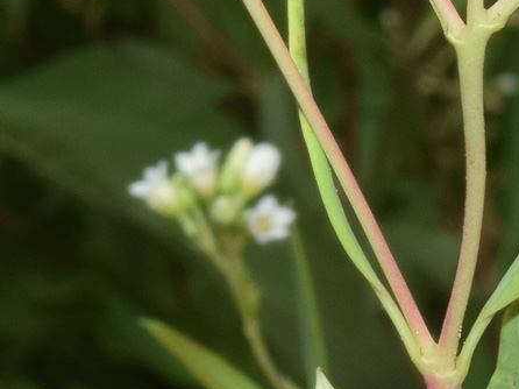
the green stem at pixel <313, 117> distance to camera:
94 mm.
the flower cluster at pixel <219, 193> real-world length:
13 mm.
